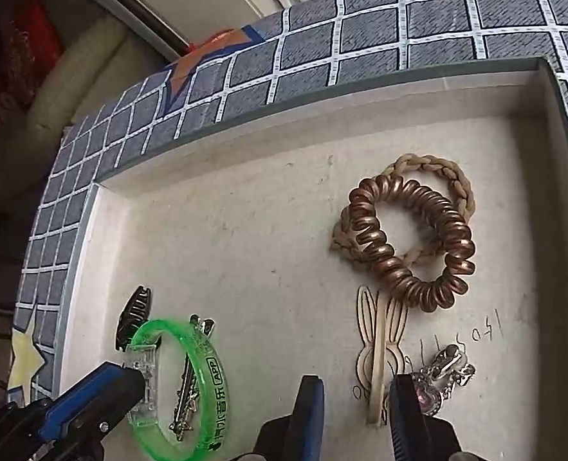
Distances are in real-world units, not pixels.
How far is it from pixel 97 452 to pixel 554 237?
202 millimetres

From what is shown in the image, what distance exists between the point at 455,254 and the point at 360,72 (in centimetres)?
13.2

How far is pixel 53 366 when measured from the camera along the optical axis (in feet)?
0.974

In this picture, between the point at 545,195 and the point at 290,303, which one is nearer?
the point at 545,195

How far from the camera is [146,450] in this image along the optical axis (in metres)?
0.176

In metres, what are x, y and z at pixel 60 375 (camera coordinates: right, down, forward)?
(-0.157, 0.090, 0.226)

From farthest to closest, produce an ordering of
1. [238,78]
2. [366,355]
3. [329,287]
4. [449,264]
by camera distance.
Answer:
1. [238,78]
2. [329,287]
3. [366,355]
4. [449,264]

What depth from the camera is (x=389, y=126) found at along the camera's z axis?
0.584 feet

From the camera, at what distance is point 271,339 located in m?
0.172

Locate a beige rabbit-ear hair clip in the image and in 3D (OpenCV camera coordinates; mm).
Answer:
[380,346], at (36, 44, 142)

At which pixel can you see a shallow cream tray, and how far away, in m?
(301, 114), 0.183 m

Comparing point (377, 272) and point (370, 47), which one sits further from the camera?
point (370, 47)

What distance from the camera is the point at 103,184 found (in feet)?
0.892

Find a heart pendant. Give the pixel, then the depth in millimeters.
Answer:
[439,375], 123 millimeters

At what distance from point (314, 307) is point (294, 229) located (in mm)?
40

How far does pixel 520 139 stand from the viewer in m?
0.142

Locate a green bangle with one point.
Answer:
(209,377)

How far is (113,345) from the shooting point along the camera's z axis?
245mm

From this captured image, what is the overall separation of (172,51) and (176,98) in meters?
1.021

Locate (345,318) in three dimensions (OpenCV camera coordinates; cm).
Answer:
(2.5, 3.6, 15.6)

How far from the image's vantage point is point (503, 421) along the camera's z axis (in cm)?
10.8
